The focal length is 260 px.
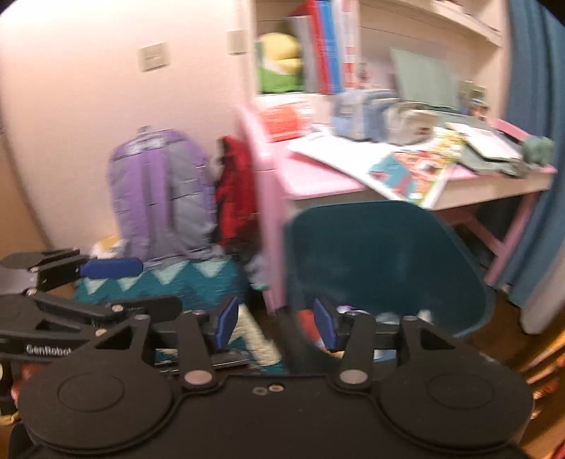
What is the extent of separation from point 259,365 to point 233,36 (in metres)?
1.026

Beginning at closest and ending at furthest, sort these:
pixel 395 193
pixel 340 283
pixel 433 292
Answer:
1. pixel 433 292
2. pixel 395 193
3. pixel 340 283

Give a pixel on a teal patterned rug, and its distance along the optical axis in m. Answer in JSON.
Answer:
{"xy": [169, 282], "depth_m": 0.739}

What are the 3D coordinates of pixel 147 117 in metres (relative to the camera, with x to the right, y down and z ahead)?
(-0.439, -0.417, 0.736)

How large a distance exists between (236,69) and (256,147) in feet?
1.635

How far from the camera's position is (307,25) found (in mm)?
507

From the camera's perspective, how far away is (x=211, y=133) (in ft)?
2.708

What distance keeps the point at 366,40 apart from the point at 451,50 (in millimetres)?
461

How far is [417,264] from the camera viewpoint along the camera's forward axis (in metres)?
0.367

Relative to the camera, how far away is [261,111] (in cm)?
57.0

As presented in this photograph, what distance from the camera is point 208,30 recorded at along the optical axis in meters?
0.613

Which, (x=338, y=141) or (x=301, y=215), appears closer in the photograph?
(x=301, y=215)

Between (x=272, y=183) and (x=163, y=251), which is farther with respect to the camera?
(x=163, y=251)

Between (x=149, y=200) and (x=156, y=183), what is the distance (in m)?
0.058

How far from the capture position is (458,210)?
3.837ft

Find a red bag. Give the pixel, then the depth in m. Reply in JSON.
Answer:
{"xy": [236, 190], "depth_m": 0.703}

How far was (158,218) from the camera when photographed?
0.753 m

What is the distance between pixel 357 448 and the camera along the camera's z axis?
0.117ft

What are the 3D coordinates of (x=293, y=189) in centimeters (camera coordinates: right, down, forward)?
(2.4, -7.8, 39.7)

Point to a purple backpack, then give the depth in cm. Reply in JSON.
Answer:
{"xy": [159, 190], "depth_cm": 73.0}
